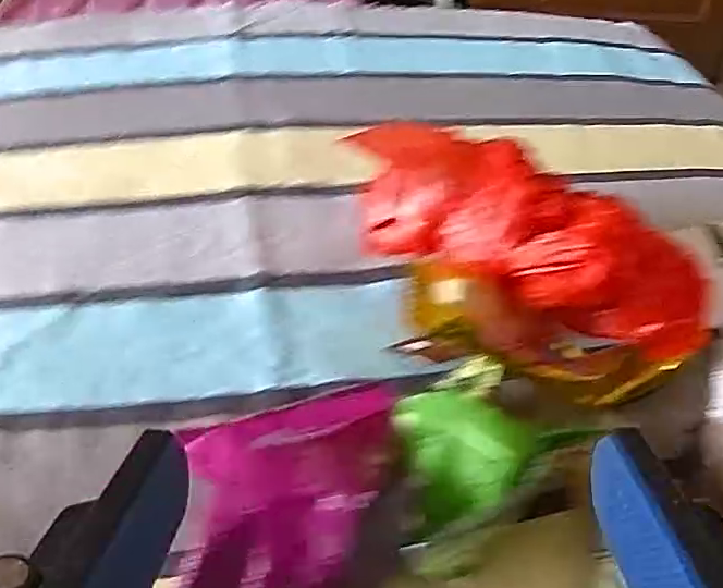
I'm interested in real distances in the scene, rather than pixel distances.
How far is the point at x=372, y=494 located from the point at x=504, y=283? Answer: Just about 7.1 cm.
Give me the depth of the point at x=629, y=519. Answer: Looks like 9.1 cm.
What distance separates the point at x=49, y=503 from the camera? Answer: Depth: 17.3 cm.
Determine whether the point at x=504, y=283 is positioned farther from the camera than the point at x=372, y=494. Answer yes or no. Answer: Yes.
